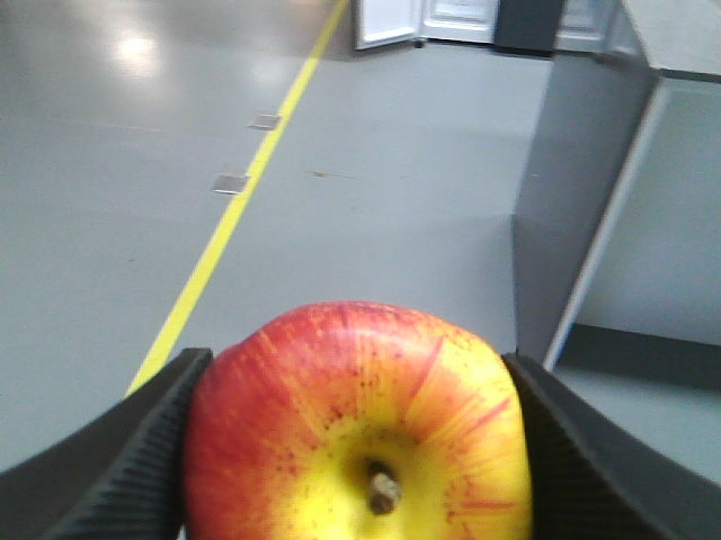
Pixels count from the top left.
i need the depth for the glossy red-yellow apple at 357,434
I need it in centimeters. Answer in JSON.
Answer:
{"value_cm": 9.9}
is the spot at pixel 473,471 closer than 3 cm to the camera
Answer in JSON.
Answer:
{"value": false}
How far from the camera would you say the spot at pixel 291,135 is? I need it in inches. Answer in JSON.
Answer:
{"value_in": 90.6}
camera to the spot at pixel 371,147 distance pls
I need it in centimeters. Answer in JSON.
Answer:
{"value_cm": 224.5}
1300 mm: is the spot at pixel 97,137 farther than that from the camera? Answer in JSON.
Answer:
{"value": true}
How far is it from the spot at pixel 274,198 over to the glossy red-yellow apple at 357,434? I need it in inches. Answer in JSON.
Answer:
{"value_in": 76.6}
